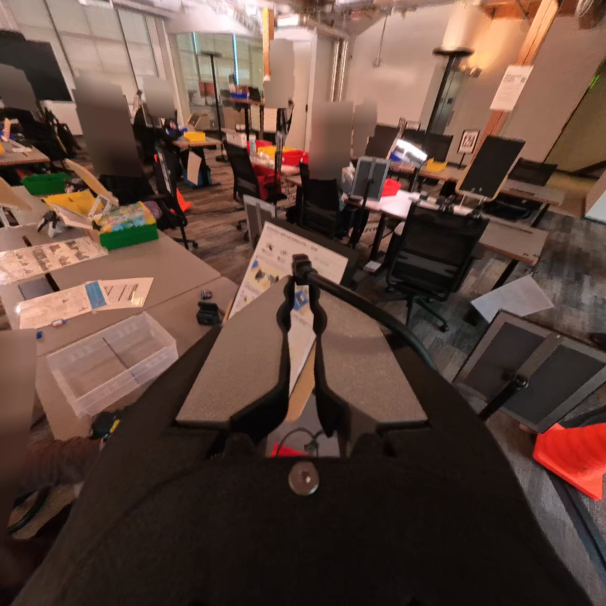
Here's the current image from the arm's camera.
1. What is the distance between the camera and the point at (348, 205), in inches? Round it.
Looks like 99 in.
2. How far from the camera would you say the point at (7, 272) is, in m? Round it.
Estimated at 1.18 m.
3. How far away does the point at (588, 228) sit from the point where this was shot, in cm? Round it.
Around 446 cm.
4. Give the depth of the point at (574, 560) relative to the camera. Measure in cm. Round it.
It's roughly 113 cm from the lens.
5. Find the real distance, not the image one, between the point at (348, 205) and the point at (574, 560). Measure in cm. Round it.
About 263 cm apart.
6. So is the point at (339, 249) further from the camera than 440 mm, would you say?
yes
